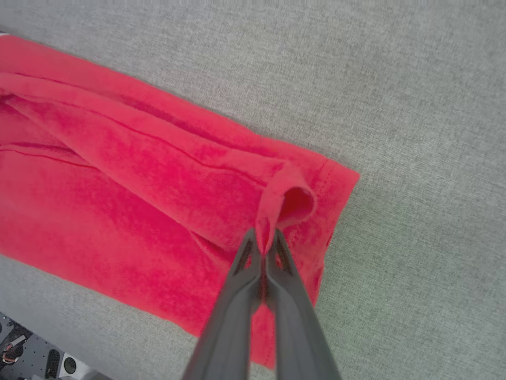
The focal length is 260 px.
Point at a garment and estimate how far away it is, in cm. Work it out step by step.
Location: (93, 177)
Edge pixels: (69, 280), (148, 85)
Size in the image = √((148 − 69)² + (280 − 85)²) = 210 px
True size ≈ 12.8 cm
Depth = focal length × true size ÷ size in the image = 260 × 12.8 ÷ 210 = 15.8 cm
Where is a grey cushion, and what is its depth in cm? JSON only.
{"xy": [437, 95], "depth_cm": 13.6}
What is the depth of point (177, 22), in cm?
15.4
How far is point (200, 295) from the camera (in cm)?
14.3
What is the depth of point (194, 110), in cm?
14.4
